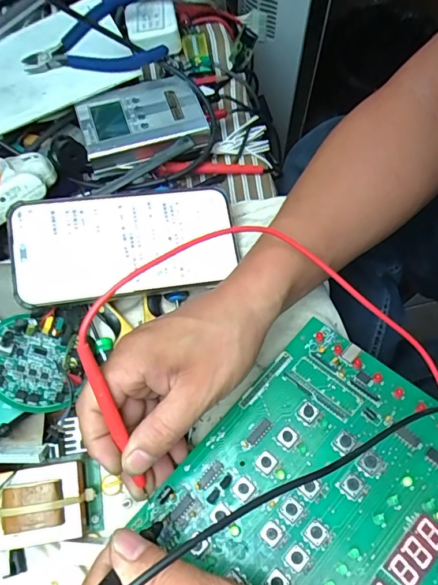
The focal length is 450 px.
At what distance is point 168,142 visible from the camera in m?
0.379

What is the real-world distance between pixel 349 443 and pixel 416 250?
24.0 centimetres

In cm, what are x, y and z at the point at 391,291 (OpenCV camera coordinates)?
(16.9, -0.1, 43.8)

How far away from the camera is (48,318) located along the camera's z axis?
316 mm

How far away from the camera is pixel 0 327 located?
0.996 ft

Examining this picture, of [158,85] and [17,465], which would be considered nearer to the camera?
[17,465]

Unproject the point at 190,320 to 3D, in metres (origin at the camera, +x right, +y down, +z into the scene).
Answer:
(-0.017, 0.017, 0.268)

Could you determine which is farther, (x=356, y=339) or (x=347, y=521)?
(x=356, y=339)

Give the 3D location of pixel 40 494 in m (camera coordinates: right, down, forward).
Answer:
(-0.114, 0.129, 0.281)

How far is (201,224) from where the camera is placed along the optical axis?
1.161 feet

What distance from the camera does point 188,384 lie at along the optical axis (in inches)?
10.29

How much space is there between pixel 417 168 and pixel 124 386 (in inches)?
10.40

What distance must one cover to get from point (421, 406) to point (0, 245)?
1.086ft

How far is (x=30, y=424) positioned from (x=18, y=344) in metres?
0.054

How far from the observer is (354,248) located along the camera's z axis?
33.5 cm

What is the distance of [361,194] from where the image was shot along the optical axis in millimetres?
325

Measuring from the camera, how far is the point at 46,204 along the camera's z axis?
0.325 meters

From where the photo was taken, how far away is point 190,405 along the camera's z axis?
260mm

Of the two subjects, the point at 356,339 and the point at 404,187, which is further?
the point at 356,339

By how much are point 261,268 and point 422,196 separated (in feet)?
0.502

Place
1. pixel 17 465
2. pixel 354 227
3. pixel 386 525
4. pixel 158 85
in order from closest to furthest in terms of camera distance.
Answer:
pixel 386 525 → pixel 17 465 → pixel 354 227 → pixel 158 85

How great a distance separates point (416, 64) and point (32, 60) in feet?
0.981

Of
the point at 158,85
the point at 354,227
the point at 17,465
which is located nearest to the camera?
the point at 17,465
